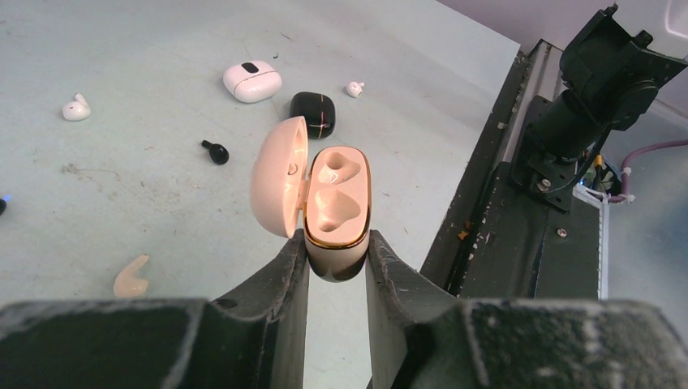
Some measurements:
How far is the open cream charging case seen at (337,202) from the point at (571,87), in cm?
34.0 cm.
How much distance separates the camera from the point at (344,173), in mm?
133 mm.
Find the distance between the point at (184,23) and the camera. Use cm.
39.8 cm.
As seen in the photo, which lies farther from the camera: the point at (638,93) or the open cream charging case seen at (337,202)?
The point at (638,93).
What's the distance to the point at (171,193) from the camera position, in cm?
26.9 cm.
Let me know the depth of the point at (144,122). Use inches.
11.9 in.
